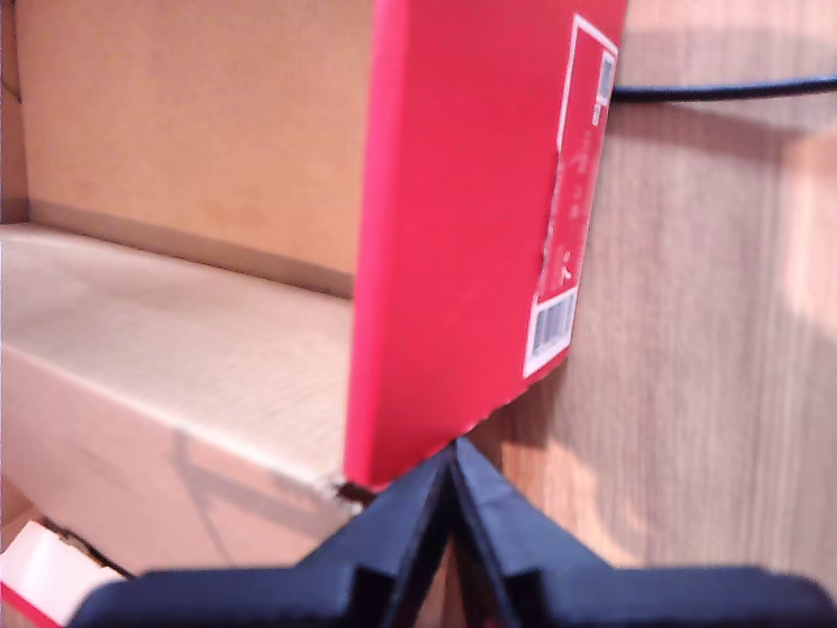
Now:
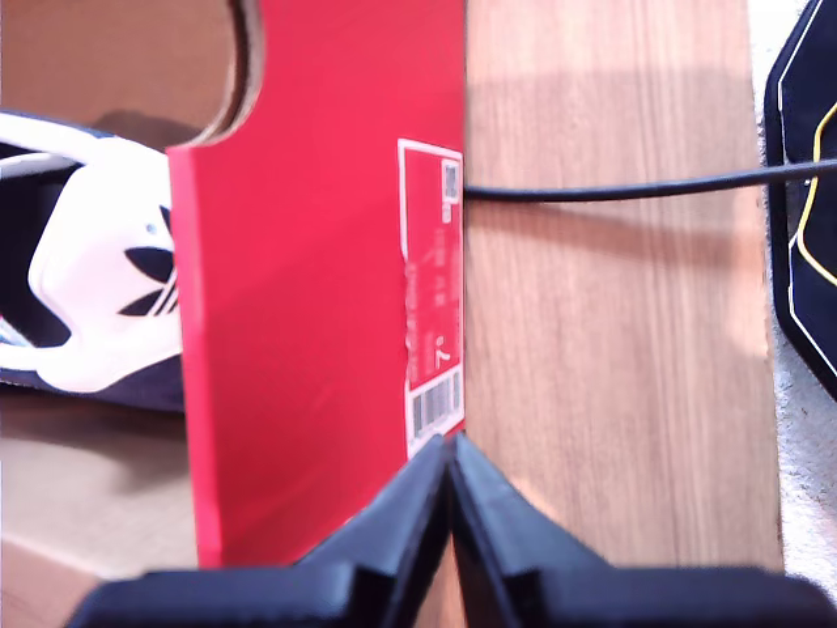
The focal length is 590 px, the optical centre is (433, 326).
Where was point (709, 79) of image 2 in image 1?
out of view
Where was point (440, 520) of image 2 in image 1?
on the gripper
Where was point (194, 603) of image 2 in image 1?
on the gripper
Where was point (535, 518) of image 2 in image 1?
on the gripper
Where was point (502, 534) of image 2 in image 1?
on the gripper
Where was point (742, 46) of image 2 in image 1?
out of view
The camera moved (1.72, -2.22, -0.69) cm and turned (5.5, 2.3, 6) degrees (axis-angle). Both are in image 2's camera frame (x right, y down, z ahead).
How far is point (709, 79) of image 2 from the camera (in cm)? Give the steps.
In image 1: out of view, so can't triangulate
Estimated depth ≈ 16.5 cm
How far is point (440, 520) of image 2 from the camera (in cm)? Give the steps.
In image 1: it moves with the camera, so can't triangulate
Estimated depth ≈ 11.0 cm
